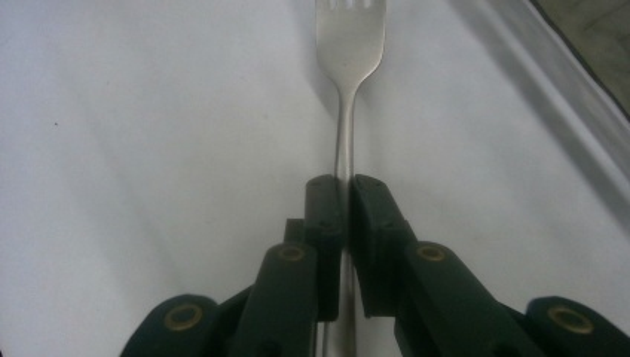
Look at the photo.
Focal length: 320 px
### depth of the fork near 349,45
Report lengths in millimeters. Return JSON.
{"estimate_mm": 94}

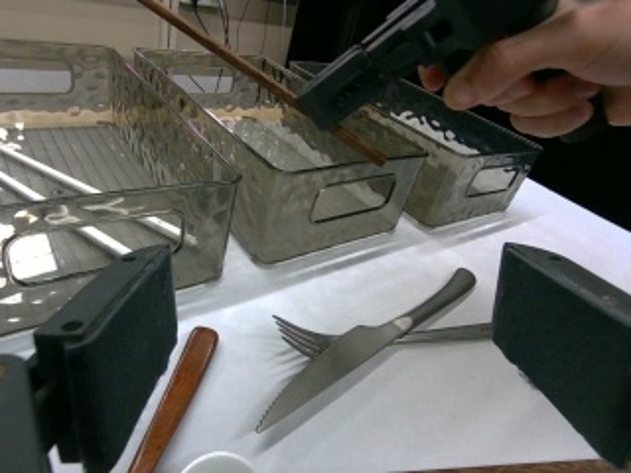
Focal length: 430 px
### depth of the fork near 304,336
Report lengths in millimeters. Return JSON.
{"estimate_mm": 255}

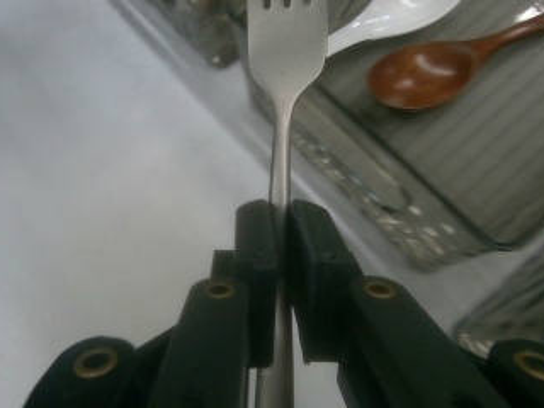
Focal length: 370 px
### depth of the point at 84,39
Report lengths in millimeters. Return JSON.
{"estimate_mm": 260}

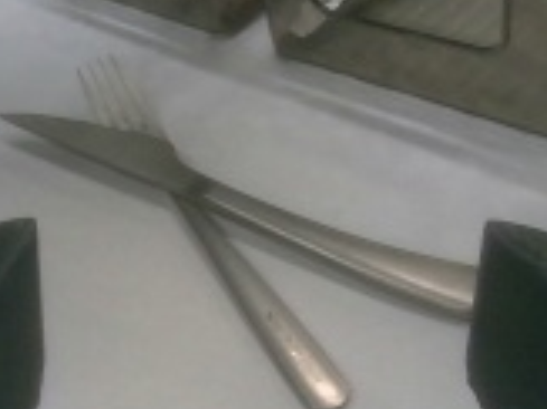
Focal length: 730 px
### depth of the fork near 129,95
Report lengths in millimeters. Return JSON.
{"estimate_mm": 340}

